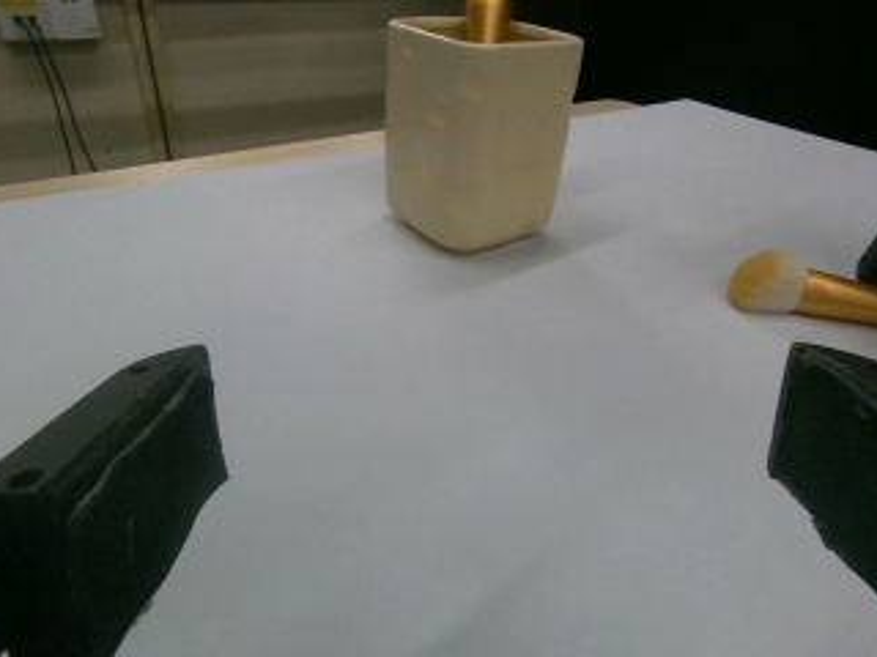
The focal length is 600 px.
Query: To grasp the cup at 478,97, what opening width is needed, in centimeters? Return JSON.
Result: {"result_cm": 9.6}
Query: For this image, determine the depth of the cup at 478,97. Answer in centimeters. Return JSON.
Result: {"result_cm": 27.3}
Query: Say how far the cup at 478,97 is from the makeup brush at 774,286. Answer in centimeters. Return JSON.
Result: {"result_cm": 16.9}
